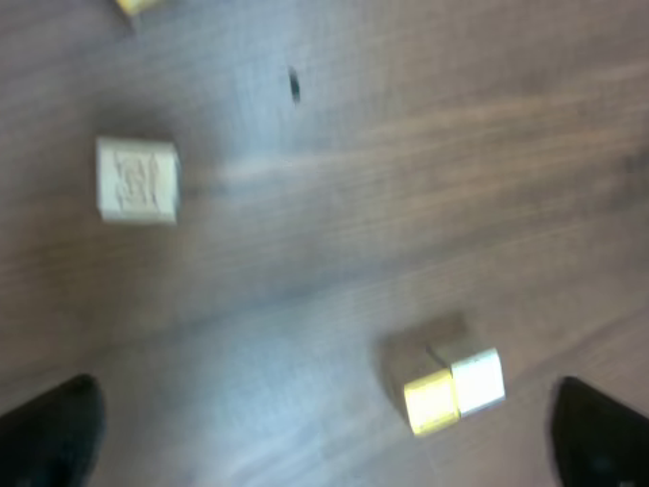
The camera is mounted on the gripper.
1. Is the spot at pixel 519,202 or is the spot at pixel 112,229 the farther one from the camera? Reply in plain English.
From the camera's viewpoint, the farther of the spot at pixel 519,202 and the spot at pixel 112,229 is the spot at pixel 519,202.
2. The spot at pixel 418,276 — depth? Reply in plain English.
The camera sees the spot at pixel 418,276 at a depth of 10.4 inches.
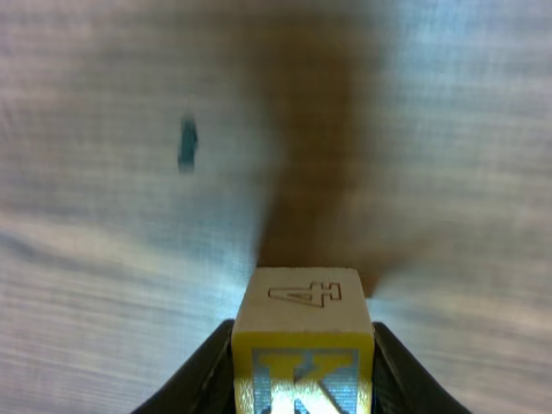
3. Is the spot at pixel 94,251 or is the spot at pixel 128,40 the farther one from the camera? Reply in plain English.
From the camera's viewpoint, the farther of the spot at pixel 94,251 and the spot at pixel 128,40 is the spot at pixel 94,251.
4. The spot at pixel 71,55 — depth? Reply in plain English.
The camera sees the spot at pixel 71,55 at a depth of 3.7 inches.
